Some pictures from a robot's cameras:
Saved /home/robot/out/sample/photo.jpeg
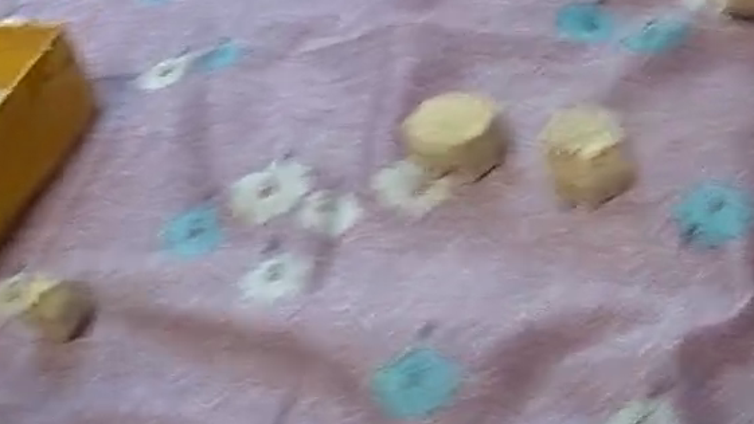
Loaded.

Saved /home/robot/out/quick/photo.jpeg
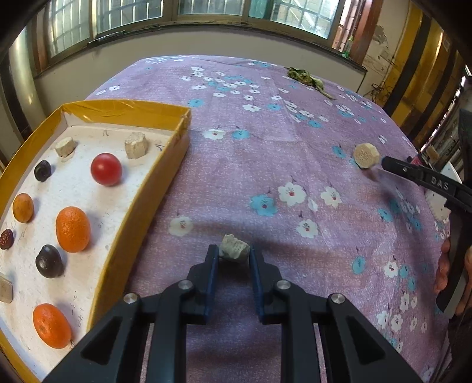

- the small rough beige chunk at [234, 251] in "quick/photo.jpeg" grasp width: 2 centimeters
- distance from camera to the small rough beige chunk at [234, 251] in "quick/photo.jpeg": 11 centimeters
